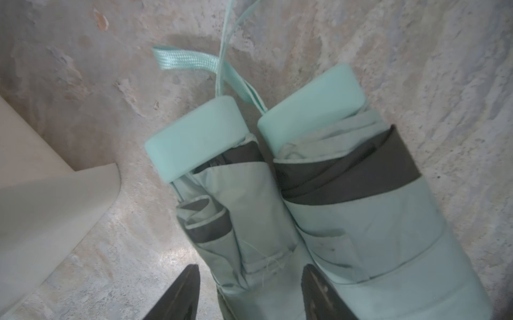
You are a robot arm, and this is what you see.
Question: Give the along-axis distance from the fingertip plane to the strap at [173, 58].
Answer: Roughly 5.9 cm.

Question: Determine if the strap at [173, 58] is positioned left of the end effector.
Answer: Yes.

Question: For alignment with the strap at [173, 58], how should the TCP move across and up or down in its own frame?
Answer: 4.5 cm left, 9.5 cm up.

